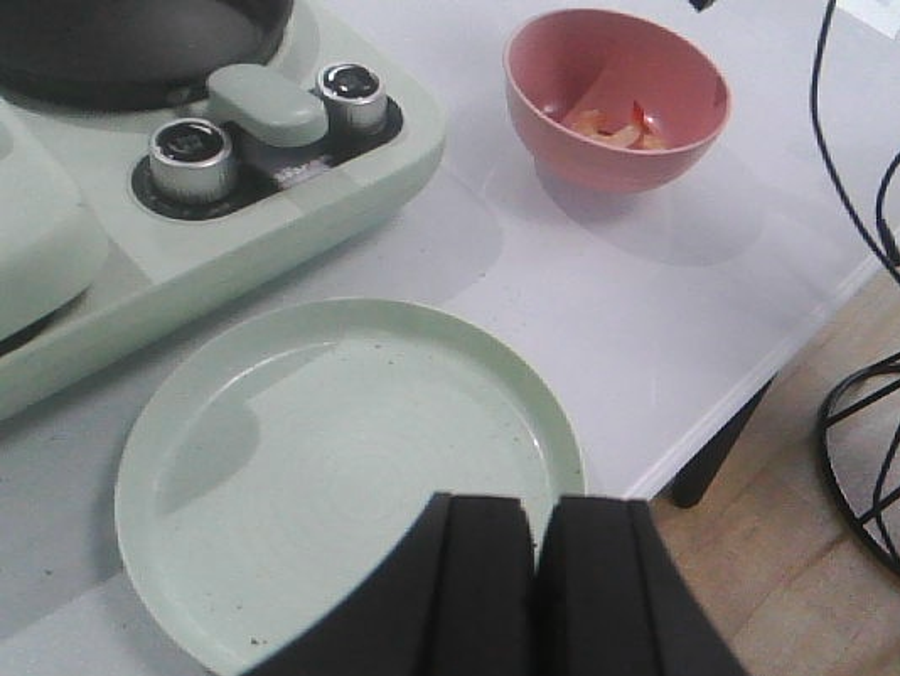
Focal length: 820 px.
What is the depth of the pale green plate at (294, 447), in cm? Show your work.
Actual size ≈ 18.4 cm
Edge pixels: (121, 551), (530, 368)
Size in the image = √((530 − 121)² + (551 − 368)²) = 448 px
Depth = focal length × actual size ÷ size in the image = 820 × 18.4 ÷ 448 = 33.7 cm
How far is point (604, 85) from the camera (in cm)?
53.2
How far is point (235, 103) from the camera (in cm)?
34.6
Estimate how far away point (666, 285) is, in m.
0.472
